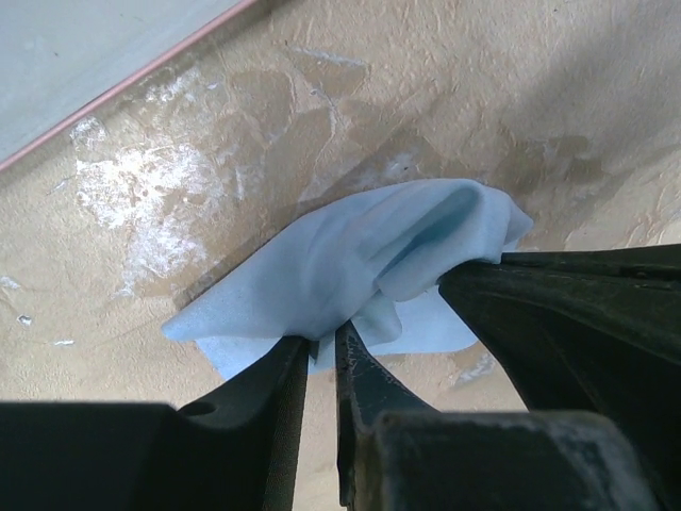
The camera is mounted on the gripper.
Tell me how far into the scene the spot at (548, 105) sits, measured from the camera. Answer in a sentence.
From the viewpoint of this photo, the spot at (548, 105) is 12.7 centimeters away.

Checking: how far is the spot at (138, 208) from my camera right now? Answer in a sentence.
The spot at (138, 208) lies at roughly 11.9 centimeters from the camera.

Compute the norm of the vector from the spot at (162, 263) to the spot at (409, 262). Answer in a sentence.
A straight line from the spot at (162, 263) to the spot at (409, 262) would be 7.6 centimeters long.

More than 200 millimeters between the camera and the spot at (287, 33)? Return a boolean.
False

